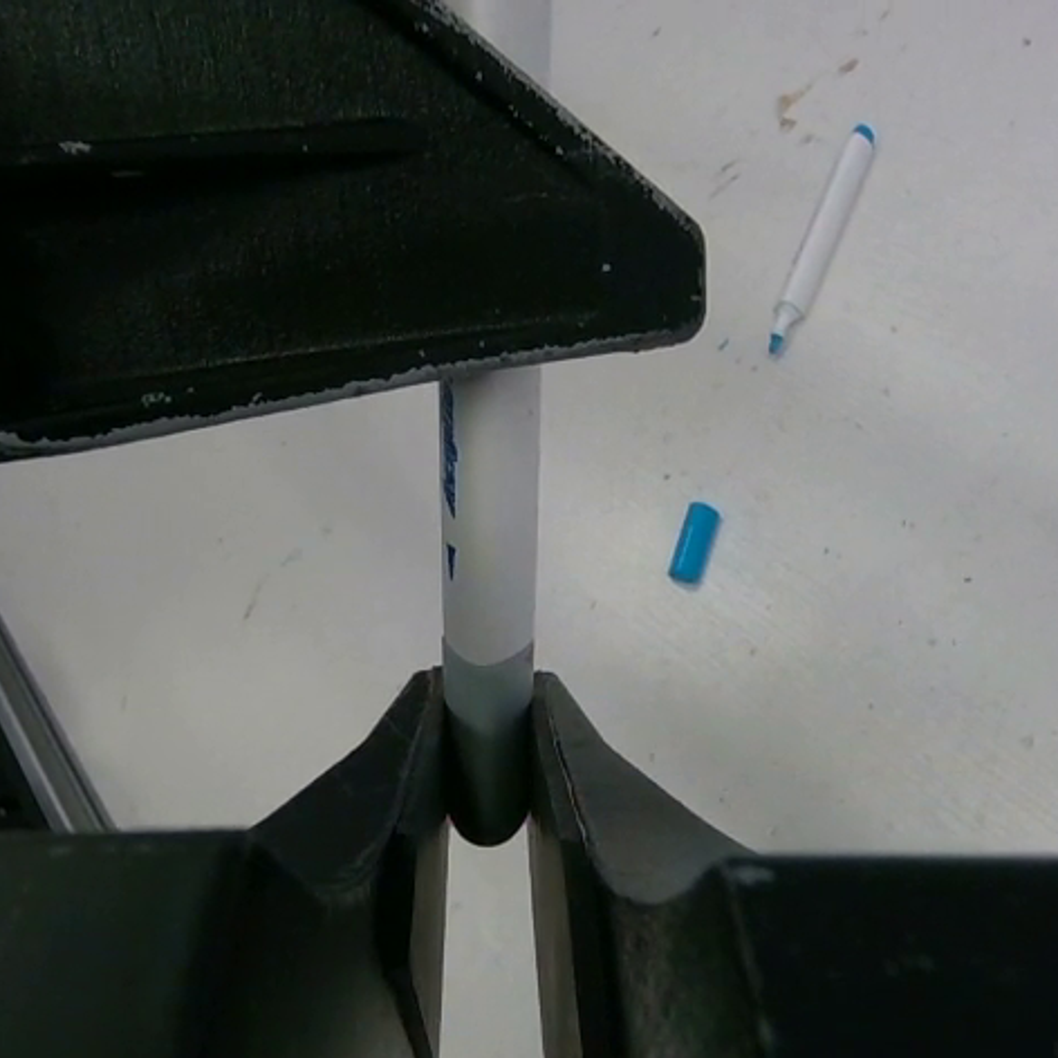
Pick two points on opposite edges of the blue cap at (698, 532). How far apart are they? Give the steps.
Real size: about 3.2 cm
Edges: (683, 581), (708, 504)
Apparent size = sqrt((708 - 683)^2 + (581 - 504)^2) = 81 px
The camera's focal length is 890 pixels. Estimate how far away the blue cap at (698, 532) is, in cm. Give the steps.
Depth = focal length * real size / apparent size = 890 * 3.2 / 81 = 35.2 cm
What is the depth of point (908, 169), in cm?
37.0
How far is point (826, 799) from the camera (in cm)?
30.0
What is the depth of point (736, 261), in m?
0.388
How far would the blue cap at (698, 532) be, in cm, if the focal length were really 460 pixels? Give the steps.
Depth = focal length * real size / apparent size = 460 * 3.2 / 81 = 18.2 cm
